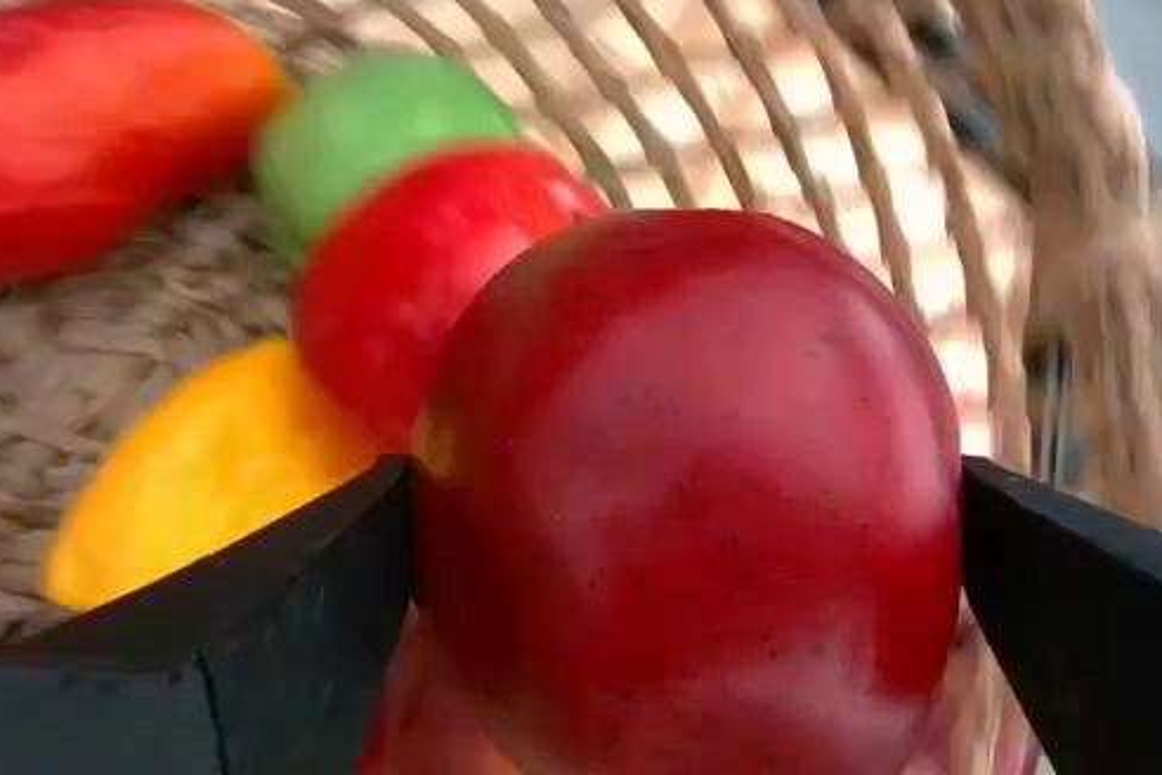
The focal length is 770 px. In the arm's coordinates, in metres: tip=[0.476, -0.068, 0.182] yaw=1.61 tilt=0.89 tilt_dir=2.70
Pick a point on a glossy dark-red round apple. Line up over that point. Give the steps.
Glossy dark-red round apple: pixel (688, 492)
Going straight down, the gripper lands at: (693, 483)
Offset right in the image ~ -0.016 m
Offset up in the image ~ -0.007 m
Image right, in the arm's axes = (cos(yaw), sin(yaw)) = (cos(1.61), sin(1.61)) = (-0.039, 0.999)
Image up, in the arm's axes = (-sin(yaw), cos(yaw)) = (-0.999, -0.039)
Move = offset right * image right + offset up * image up = -0.016 * (-0.039, 0.999) + (-0.007) * (-0.999, -0.039) = (0.008, -0.016) m
Target = tip + move = (0.476, -0.068) + (0.008, -0.016) = (0.484, -0.084) m
Length of the move = sqrt(0.008**2 + (-0.016)**2) = 0.018 m
Already lined up (within 0.02 m)? 0.018 < 0.02, so yes
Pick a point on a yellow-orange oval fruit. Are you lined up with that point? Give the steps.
Yellow-orange oval fruit: pixel (201, 473)
Going straight down, the gripper lands at: (693, 483)
Offset right in the image ~ -0.060 m
Offset up in the image ~ 0.016 m
Image right, in the arm's axes = (cos(yaw), sin(yaw)) = (cos(1.61), sin(1.61)) = (-0.039, 0.999)
Image up, in the arm's axes = (-sin(yaw), cos(yaw)) = (-0.999, -0.039)
Move = offset right * image right + offset up * image up = -0.060 * (-0.039, 0.999) + 0.016 * (-0.999, -0.039) = (-0.014, -0.061) m
Target = tip + move = (0.476, -0.068) + (-0.014, -0.061) = (0.462, -0.129) m
Length of the move = sqrt((-0.014)**2 + (-0.061)**2) = 0.063 m
Lined up (within 0.02 m)? 0.063 >= 0.02, so no
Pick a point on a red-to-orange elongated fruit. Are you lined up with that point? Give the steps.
Red-to-orange elongated fruit: pixel (46, 126)
Going straight down, the gripper lands at: (693, 483)
Offset right in the image ~ -0.109 m
Offset up in the image ~ 0.094 m
Image right, in the arm's axes = (cos(yaw), sin(yaw)) = (cos(1.61), sin(1.61)) = (-0.039, 0.999)
Image up, in the arm's axes = (-sin(yaw), cos(yaw)) = (-0.999, -0.039)
Move = offset right * image right + offset up * image up = -0.109 * (-0.039, 0.999) + 0.094 * (-0.999, -0.039) = (-0.090, -0.113) m
Target = tip + move = (0.476, -0.068) + (-0.090, -0.113) = (0.386, -0.181) m
Length of the move = sqrt((-0.090)**2 + (-0.113)**2) = 0.144 m
Lined up (within 0.02 m)? 0.144 >= 0.02, so no
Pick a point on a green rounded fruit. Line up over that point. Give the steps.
Green rounded fruit: pixel (371, 126)
Going straight down, the gripper lands at: (693, 483)
Offset right in the image ~ -0.039 m
Offset up in the image ~ 0.110 m
Image right, in the arm's axes = (cos(yaw), sin(yaw)) = (cos(1.61), sin(1.61)) = (-0.039, 0.999)
Image up, in the arm's axes = (-sin(yaw), cos(yaw)) = (-0.999, -0.039)
Move = offset right * image right + offset up * image up = -0.039 * (-0.039, 0.999) + 0.110 * (-0.999, -0.039) = (-0.108, -0.043) m
Target = tip + move = (0.476, -0.068) + (-0.108, -0.043) = (0.368, -0.111) m
Length of the move = sqrt((-0.108)**2 + (-0.043)**2) = 0.116 m
Already lined up (within 0.02 m)? 0.116 >= 0.02, so no
